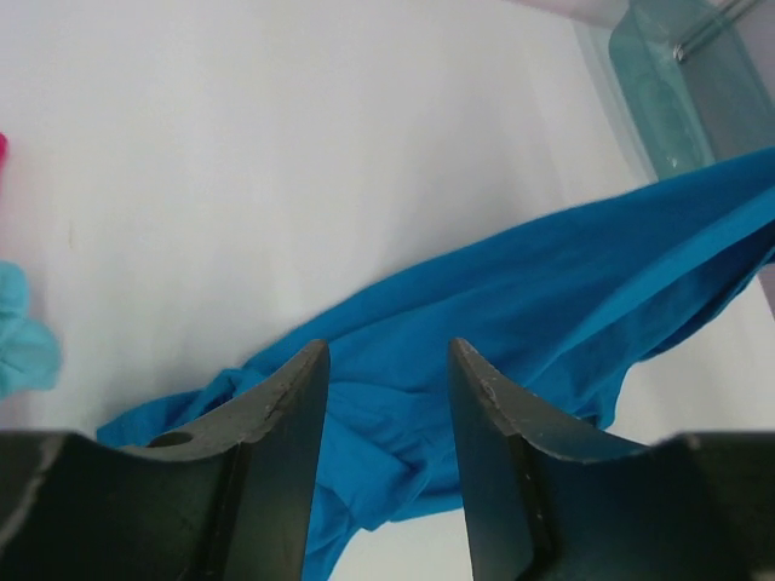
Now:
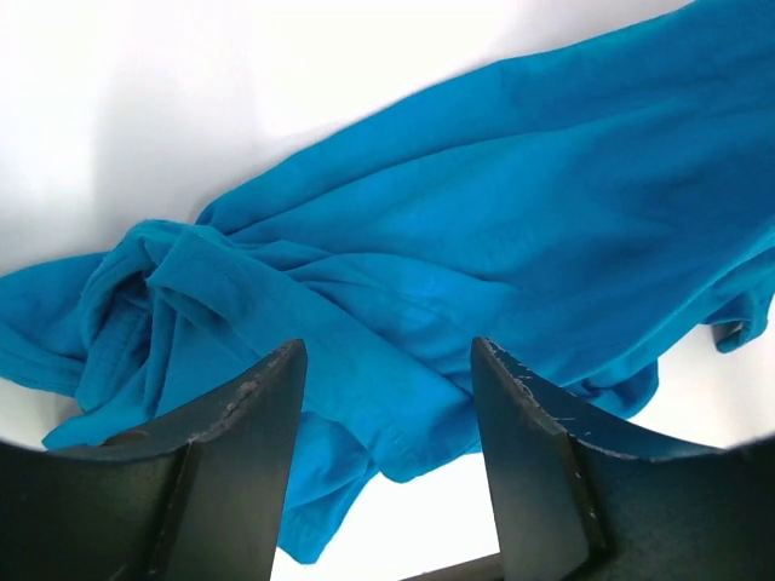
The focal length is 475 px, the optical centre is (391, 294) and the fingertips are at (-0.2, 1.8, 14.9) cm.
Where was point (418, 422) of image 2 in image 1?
[379, 486]
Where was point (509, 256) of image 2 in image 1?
[422, 375]
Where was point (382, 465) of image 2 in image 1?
[358, 518]
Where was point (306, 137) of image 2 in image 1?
[304, 317]
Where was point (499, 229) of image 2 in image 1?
[416, 360]
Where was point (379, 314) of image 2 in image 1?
[349, 417]
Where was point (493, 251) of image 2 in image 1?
[414, 373]
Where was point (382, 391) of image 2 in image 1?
[354, 464]
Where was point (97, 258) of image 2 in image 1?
[190, 393]
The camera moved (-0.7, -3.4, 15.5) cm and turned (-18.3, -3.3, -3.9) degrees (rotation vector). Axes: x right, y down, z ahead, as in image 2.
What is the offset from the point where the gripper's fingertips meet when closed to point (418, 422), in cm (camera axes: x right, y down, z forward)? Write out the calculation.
Match in image 1: (379, 486)
Lens distortion: small
With the camera's turn undone = (379, 486) rotated by (18.3, 3.3, 3.9) degrees = (399, 325)
Disparity in y = 325 − 422 = -97 px
Pixels from centre = 325 − 294 = 31 px
Depth = (focal length × move down − pixels from centre × move ahead) ÷ disparity = (475 × (-3.4) − 31 × 15.5) ÷ (-97) = (-1615 − 480.5) ÷ (-97) = -2095.5 ÷ (-97) = 21.6 cm
Right of the camera = (x − centre x) × depth ÷ focal length = (418 − 391) × 21.6 ÷ 475 = 1.2 cm
Down from the camera = (y − centre y) × depth ÷ focal length = (422 − 294) × 21.6 ÷ 475 = 5.8 cm
From the fingertips = (right, down, depth) − fingertips = (1.2, 5.8, 21.6) − (-0.2, 1.8, 14.9) = (1.4, 4.0, 6.7) cm
If I closed now, would that point be between the fingertips? no
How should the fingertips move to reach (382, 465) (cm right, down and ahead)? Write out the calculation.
Match in image 1: (358, 518)
Lens distortion: small
With the camera's turn undone = (358, 518) rotated by (18.3, 3.3, 3.9) degrees = (378, 350)
Disparity in y = 350 − 465 = -115 px
Pixels from centre = 350 − 294 = 56 px
Depth = (focal length × move down − pixels from centre × move ahead) ÷ disparity = (475 × (-3.4) − 56 × 15.5) ÷ (-115) = (-1615 − 868) ÷ (-115) = -2483 ÷ (-115) = 21.6 cm
Right of the camera = (x − centre x) × depth ÷ focal length = (382 − 391) × 21.6 ÷ 475 = -0.4 cm
Down from the camera = (y − centre y) × depth ÷ focal length = (465 − 294) × 21.6 ÷ 475 = 7.8 cm
From the fingertips = (right, down, depth) − fingertips = (-0.4, 7.8, 21.6) − (-0.2, 1.8, 14.9) = (-0.2, 6.0, 6.7) cm
If I closed now, would that point be between the fingertips? no
